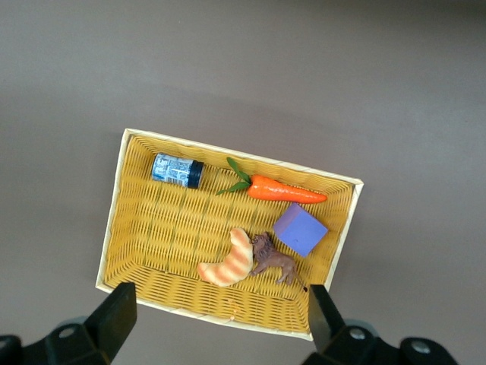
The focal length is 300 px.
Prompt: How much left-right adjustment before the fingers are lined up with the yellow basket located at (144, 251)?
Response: Left by 6.8 inches

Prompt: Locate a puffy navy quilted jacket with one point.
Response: I don't see any puffy navy quilted jacket in this image.

